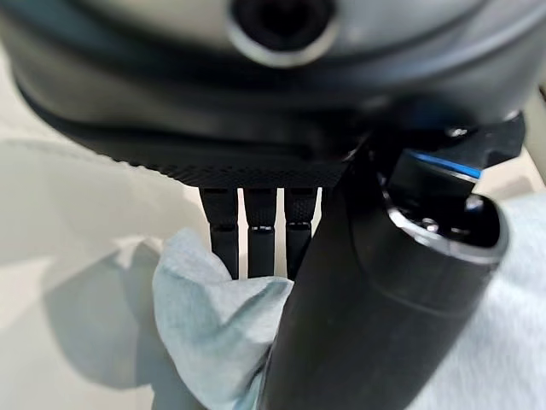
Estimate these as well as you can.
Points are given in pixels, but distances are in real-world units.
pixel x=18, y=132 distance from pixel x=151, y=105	109 mm
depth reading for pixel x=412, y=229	47 mm
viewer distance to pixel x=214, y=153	66 mm
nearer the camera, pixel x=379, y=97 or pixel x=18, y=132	Pixel x=379, y=97
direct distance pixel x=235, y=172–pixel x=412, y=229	53 mm
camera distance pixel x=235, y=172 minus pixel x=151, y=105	28 mm
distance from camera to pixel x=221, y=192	113 mm
